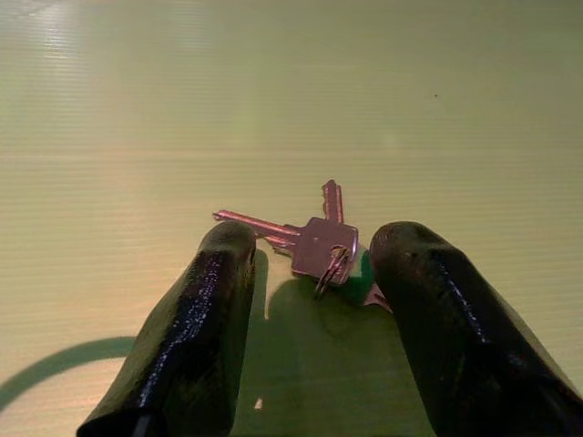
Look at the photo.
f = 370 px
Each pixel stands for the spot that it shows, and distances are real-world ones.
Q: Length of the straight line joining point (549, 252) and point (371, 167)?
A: 7.2 cm.
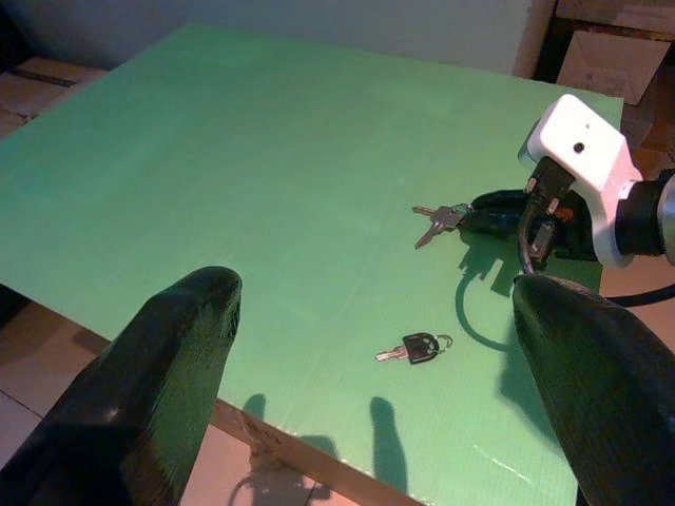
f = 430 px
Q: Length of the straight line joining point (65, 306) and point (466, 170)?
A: 36.4 cm.
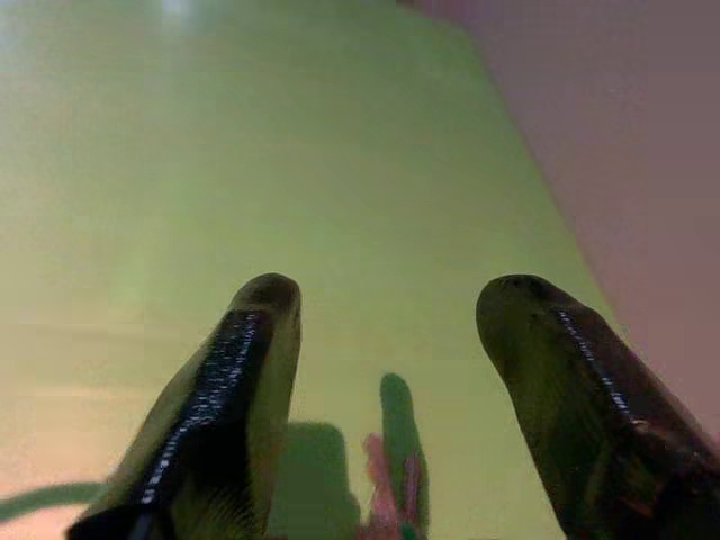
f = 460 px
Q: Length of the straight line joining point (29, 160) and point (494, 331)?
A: 19.9 cm.
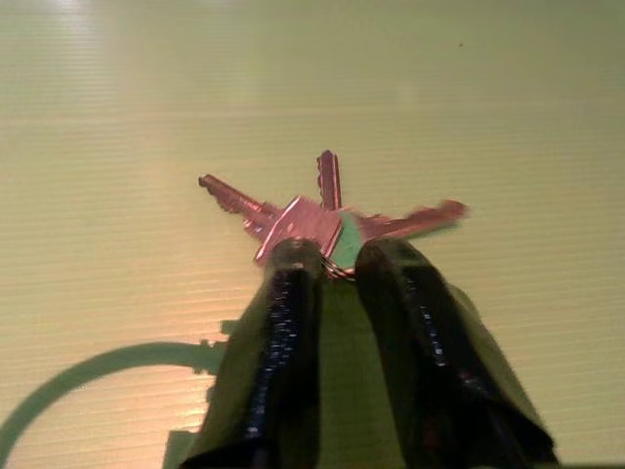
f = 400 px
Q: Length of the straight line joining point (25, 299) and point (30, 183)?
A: 4.1 cm.
